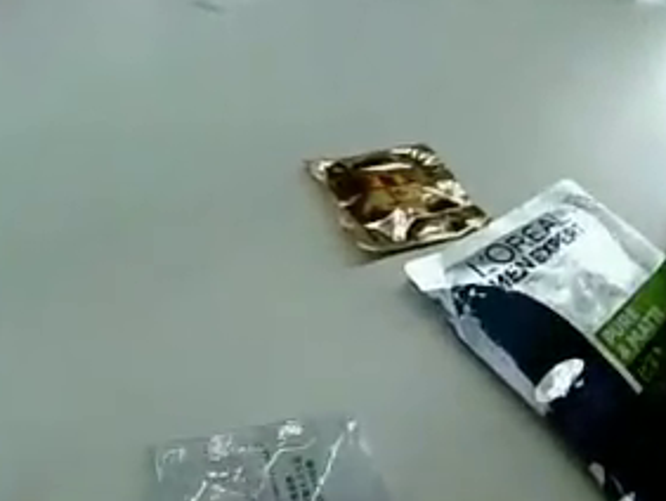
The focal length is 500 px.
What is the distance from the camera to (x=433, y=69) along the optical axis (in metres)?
0.310

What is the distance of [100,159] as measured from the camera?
0.225m

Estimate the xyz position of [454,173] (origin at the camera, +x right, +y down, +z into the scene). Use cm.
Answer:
(5.7, -3.6, 22.7)

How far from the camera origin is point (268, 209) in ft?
0.663

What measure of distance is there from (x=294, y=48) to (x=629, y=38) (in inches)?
15.91

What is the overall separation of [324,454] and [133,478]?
5.5 centimetres

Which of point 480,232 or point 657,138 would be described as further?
point 657,138

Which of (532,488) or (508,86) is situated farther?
(508,86)

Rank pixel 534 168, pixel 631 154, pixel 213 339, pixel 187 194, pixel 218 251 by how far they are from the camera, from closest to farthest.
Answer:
pixel 213 339, pixel 218 251, pixel 187 194, pixel 534 168, pixel 631 154

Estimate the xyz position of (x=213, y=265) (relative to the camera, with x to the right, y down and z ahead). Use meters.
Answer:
(-0.043, 0.005, 0.179)

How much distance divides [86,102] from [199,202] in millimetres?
134

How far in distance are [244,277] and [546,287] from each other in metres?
0.114

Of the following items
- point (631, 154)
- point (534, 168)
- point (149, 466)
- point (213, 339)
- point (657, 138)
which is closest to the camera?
point (149, 466)

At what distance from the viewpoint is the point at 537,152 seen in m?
0.249

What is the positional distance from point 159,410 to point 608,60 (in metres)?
0.452

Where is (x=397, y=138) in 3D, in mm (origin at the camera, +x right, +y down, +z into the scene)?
(33, -56, 245)

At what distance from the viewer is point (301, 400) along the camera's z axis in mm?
143

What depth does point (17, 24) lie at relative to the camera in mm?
405

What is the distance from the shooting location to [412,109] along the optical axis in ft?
0.878

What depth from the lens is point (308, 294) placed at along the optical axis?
0.172 metres

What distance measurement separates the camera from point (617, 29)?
1.556ft

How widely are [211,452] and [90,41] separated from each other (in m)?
0.352

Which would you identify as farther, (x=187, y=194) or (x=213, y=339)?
(x=187, y=194)
